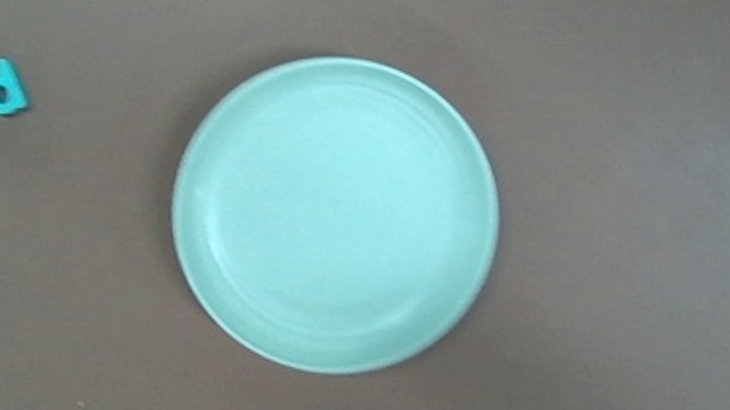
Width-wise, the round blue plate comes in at twenty centimetres.
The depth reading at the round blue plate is forty-nine centimetres.
